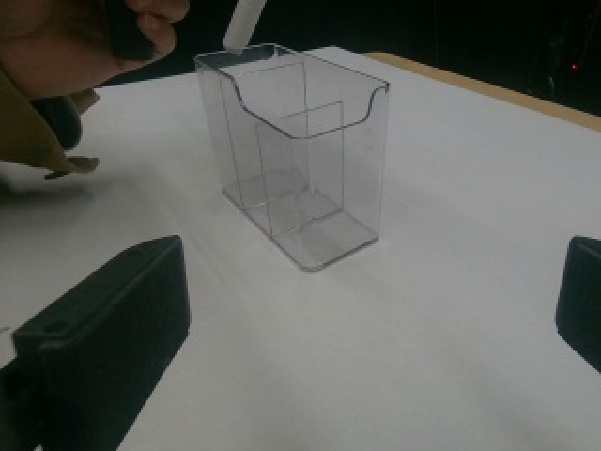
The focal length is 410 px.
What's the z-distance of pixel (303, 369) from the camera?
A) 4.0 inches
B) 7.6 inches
B
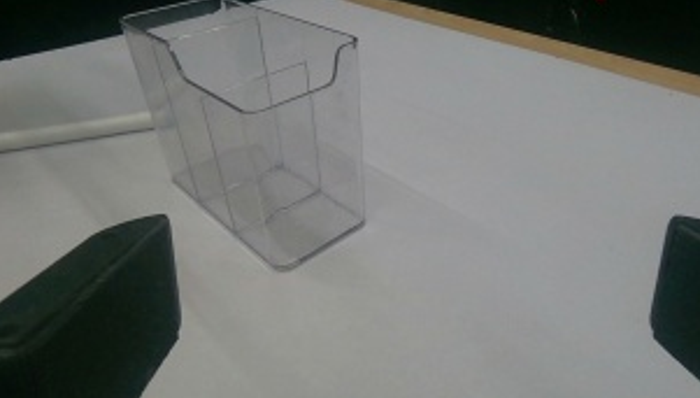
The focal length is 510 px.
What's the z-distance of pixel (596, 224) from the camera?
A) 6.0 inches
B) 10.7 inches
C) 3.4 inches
B
